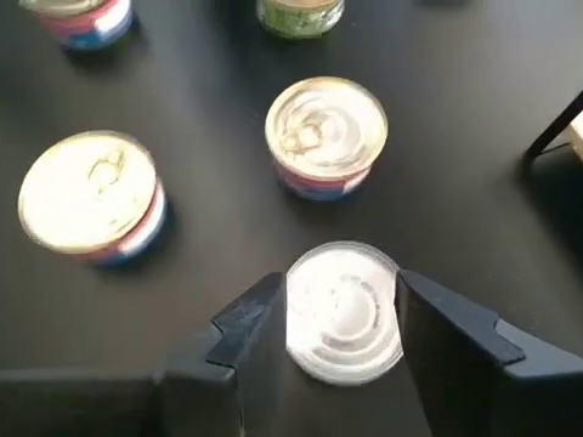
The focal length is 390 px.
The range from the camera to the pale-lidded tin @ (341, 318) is 0.24 metres.
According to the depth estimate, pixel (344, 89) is 0.29 metres from the camera.
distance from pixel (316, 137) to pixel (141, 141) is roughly 0.15 metres
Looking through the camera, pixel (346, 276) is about 0.25 metres away.
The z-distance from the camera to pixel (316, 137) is 0.28 metres.
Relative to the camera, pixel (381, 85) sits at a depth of 0.36 metres.
